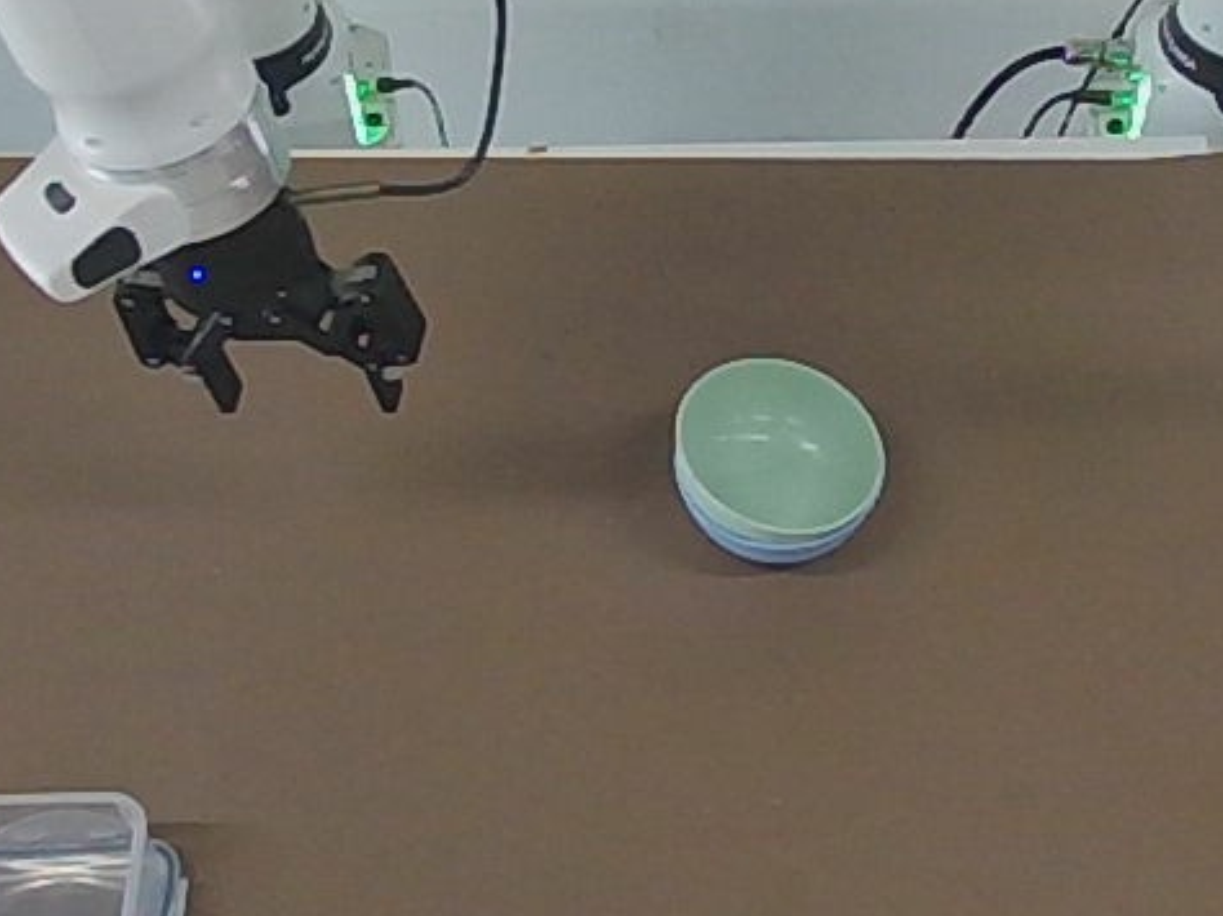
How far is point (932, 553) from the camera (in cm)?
103.9
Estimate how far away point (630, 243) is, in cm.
119.5
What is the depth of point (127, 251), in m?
0.70
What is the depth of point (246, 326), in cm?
80.9
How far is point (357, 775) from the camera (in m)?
0.94
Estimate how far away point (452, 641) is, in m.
0.99
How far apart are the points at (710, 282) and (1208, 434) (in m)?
0.37
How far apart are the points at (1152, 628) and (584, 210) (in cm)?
52.4
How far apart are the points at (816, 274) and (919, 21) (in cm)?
87.6
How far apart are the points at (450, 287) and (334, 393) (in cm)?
12.2
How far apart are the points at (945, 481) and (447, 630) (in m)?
0.34
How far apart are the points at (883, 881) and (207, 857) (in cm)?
38.8
